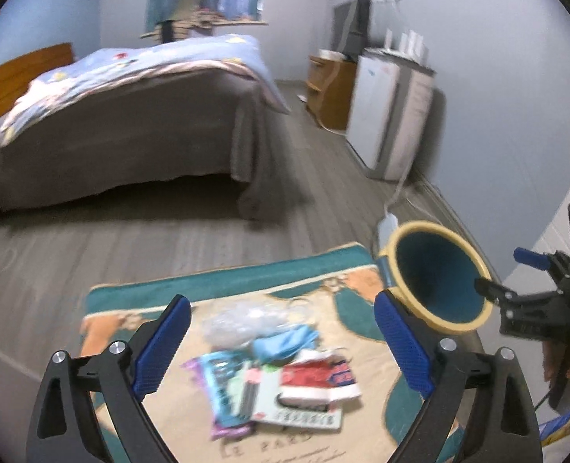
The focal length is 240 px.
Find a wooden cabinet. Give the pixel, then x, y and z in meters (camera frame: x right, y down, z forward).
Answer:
(328,85), at (0.280, -0.927, 1.313)

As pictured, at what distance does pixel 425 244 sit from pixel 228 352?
17.82 inches

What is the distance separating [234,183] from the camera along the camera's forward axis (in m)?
0.965

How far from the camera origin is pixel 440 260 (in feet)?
1.568

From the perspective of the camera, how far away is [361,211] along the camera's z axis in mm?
900

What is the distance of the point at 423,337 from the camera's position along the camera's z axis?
7.2 cm

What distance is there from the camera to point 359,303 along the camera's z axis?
34.7 centimetres

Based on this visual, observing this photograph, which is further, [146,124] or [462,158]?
[462,158]

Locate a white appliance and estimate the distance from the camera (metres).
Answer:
[393, 116], 0.865 metres

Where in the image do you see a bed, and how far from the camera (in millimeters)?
[126,120], 582 millimeters

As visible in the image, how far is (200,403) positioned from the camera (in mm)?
230

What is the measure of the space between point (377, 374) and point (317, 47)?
10.930ft

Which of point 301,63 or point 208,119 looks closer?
point 208,119

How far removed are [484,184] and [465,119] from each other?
27.8 centimetres

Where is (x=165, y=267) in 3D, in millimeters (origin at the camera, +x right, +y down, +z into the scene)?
(-350, 106, 641)

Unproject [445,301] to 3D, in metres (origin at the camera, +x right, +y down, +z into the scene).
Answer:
(0.394, 0.171, 0.475)

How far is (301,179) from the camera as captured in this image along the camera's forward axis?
3.358ft

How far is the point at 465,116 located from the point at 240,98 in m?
0.865

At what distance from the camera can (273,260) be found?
70.0 cm

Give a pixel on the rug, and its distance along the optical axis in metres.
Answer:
[322,272], 0.379 metres

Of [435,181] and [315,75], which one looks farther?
[315,75]
